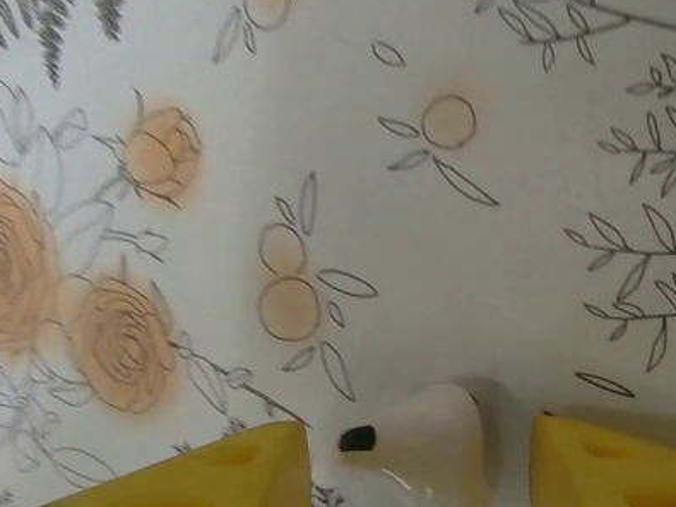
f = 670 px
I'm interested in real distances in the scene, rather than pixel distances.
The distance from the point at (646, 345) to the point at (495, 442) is 2.7 cm.
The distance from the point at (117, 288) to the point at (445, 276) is 7.1 cm.
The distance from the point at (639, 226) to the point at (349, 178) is 4.5 cm.
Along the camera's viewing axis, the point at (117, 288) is 13.9 cm out.
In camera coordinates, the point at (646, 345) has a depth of 8.6 cm.
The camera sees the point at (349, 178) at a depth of 10.7 cm.
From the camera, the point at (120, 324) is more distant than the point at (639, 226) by 5.5 cm.
